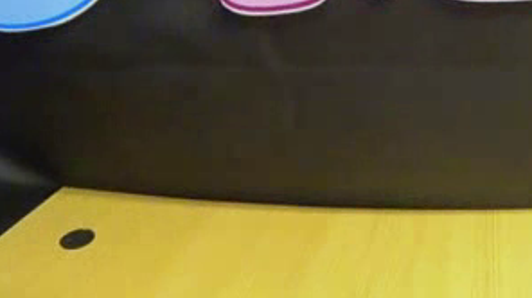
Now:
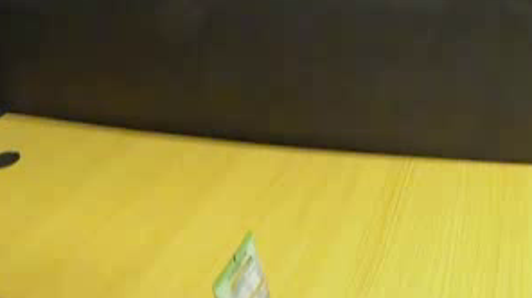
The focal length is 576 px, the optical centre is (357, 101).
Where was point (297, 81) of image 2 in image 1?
[393, 149]
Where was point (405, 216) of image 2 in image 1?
[510, 269]
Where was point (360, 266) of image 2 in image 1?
out of view
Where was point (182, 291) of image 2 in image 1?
out of view
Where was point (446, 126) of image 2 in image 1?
out of view
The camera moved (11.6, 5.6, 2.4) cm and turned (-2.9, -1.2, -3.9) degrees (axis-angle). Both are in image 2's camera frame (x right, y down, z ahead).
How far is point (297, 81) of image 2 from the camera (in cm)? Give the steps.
In image 1: (393, 149)
Lens distortion: too large to triangulate
Estimated depth ≈ 62.0 cm
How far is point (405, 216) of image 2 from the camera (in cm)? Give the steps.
In image 1: (510, 269)
Lens distortion: too large to triangulate
Estimated depth ≈ 56.5 cm
